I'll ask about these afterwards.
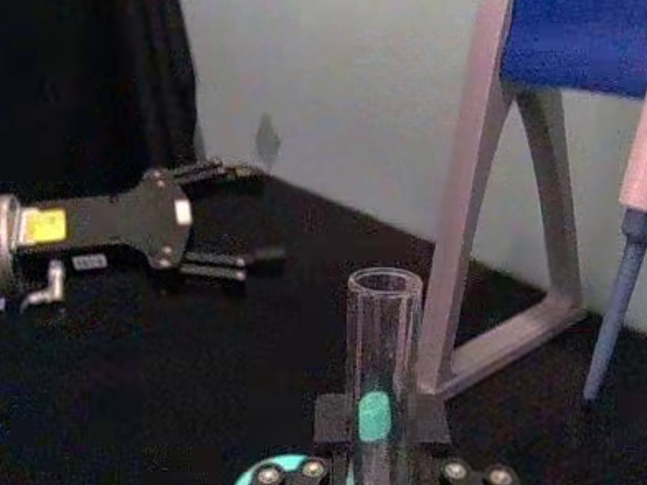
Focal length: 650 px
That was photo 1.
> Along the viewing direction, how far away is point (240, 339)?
Its depth is about 20 inches.
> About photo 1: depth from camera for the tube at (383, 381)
Around 6 inches.
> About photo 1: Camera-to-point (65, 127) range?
Around 36 inches.
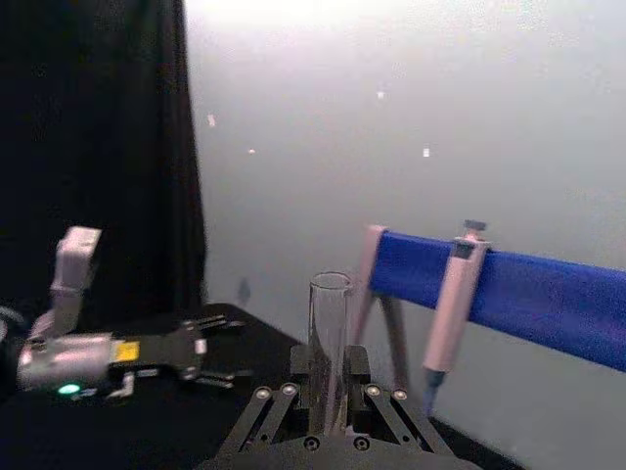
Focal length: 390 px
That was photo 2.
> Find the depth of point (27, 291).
Looks like 32 inches.
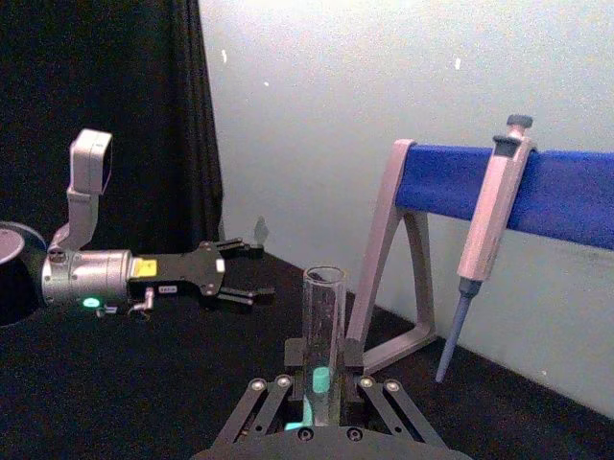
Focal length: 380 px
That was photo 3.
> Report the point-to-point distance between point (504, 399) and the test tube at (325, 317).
The distance is about 14 inches.
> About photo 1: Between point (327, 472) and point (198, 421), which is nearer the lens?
Point (327, 472) is closest.
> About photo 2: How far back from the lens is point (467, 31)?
Depth: 17 inches.
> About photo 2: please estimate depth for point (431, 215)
About 20 inches from the camera.
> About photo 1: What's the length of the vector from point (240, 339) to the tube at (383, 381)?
That's roughly 15 inches.
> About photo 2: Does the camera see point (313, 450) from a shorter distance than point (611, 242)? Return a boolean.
true
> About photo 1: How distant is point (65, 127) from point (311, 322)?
Straight line: 23 inches.
